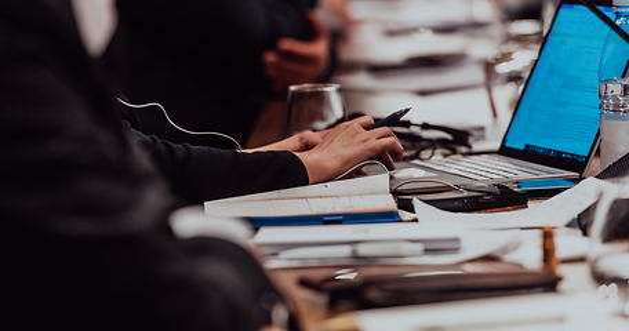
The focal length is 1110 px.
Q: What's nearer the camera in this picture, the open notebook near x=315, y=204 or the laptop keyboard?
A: the open notebook
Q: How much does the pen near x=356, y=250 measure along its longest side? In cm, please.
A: 12.8 centimetres
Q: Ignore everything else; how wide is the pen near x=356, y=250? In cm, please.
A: 1.2 centimetres
